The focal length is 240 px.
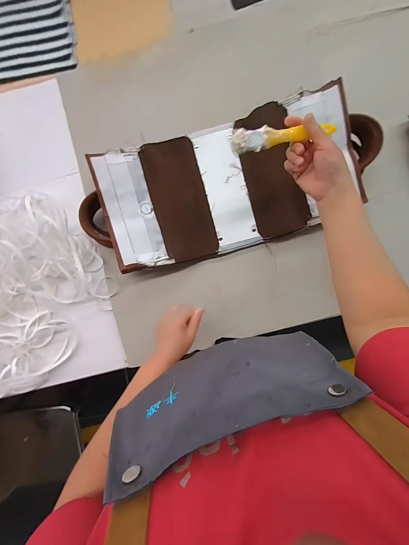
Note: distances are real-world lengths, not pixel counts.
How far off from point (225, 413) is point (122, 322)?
0.39 meters

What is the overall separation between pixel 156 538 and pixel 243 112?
2.160 ft

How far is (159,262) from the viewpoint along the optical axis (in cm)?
48.0

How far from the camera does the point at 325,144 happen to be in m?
0.33

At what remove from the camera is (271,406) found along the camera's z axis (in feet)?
0.63

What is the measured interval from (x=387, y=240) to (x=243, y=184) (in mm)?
400

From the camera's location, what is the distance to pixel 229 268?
532 mm

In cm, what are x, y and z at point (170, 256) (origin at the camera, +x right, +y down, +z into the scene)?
(-6.9, -3.2, 48.8)

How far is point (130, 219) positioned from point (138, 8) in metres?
0.43

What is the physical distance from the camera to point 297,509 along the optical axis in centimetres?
15.1

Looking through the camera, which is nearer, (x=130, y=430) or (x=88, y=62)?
(x=130, y=430)

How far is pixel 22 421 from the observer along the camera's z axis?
1002 millimetres

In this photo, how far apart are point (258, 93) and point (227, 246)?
0.34 m

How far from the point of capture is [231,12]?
48.8cm

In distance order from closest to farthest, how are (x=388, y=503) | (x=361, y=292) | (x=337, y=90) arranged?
(x=388, y=503) → (x=361, y=292) → (x=337, y=90)

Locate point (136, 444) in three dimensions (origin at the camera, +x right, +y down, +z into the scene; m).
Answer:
(-0.060, 0.152, 0.211)

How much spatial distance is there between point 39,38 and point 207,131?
16.31 inches

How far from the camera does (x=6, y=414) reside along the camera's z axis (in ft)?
3.08

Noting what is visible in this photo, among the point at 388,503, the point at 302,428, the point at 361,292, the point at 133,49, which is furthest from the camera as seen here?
the point at 133,49

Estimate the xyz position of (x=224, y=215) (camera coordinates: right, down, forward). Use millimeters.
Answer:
(42, -123, 511)

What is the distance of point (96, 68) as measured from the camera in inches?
19.90

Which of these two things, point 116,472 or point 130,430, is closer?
point 116,472
